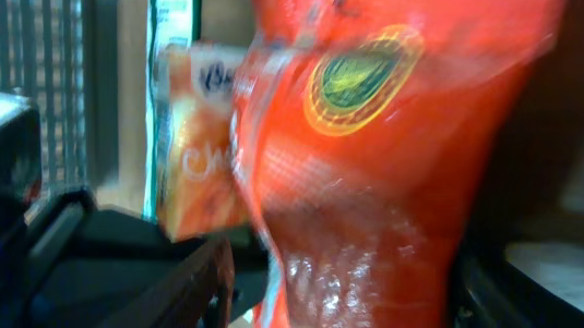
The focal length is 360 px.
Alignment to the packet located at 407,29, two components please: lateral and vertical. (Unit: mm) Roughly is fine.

right by 19 millimeters, up by 58 millimeters

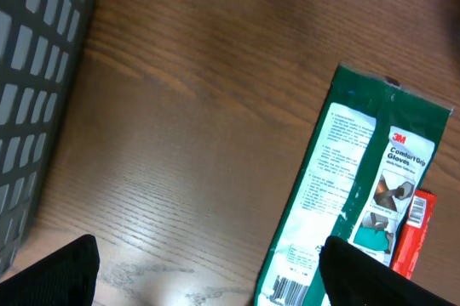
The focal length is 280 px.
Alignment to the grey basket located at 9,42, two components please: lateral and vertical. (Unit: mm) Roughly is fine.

left by 111 millimeters, up by 61 millimeters

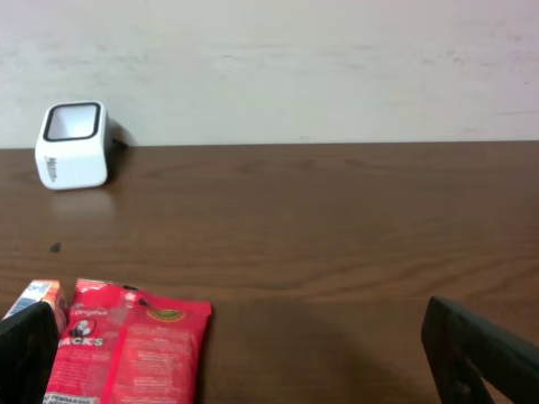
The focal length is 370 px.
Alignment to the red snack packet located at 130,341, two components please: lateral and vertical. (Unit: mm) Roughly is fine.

left by 69 millimeters, down by 115 millimeters

